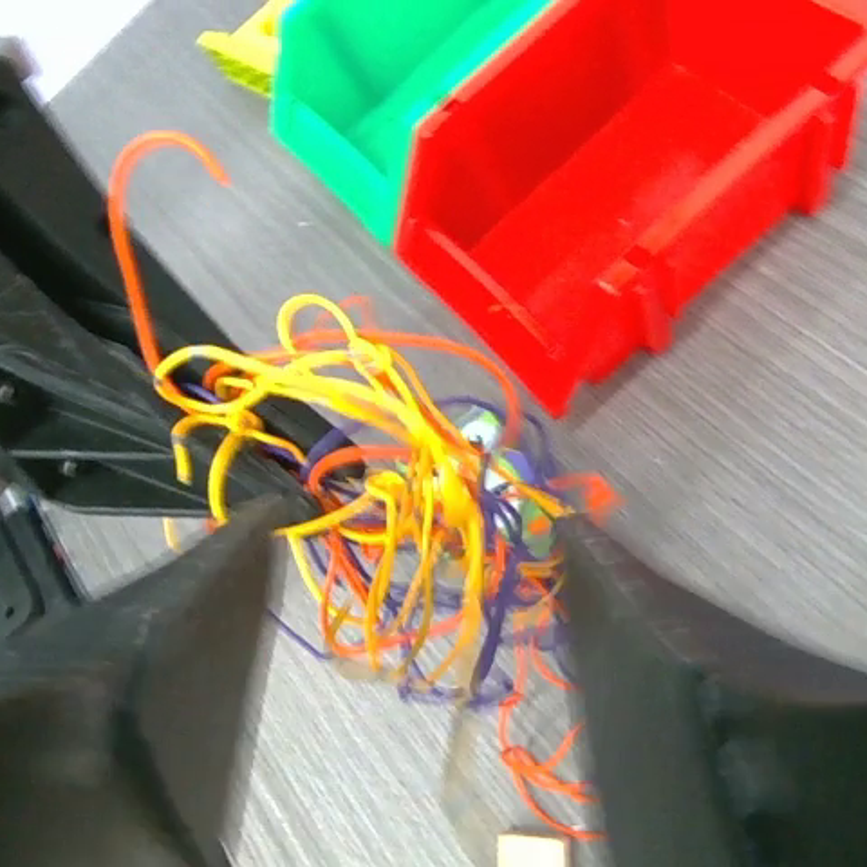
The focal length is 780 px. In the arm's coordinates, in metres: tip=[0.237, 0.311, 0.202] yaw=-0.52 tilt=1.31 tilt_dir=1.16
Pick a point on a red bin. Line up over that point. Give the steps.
Red bin: pixel (652, 121)
Where the gripper would land: (445, 546)
Error right in the picture ≈ 0.051 m
Error up in the picture ≈ 0.246 m
Picture right, in the arm's axes = (cos(yaw), sin(yaw)) = (cos(-0.52), sin(-0.52)) = (0.868, -0.497)
Picture up, in the arm's axes = (-sin(yaw), cos(yaw)) = (0.497, 0.868)
Move = error right × picture right + error up × picture up = 0.051 × (0.868, -0.497) + 0.246 × (0.497, 0.868) = (0.167, 0.188) m
Target = tip + move = (0.237, 0.311) + (0.167, 0.188) = (0.404, 0.499) m
Length of the move = √(0.167² + 0.188²) = 0.251 m
Lined up to begin with (within 0.02 m)? 0.251 ≥ 0.02, so no
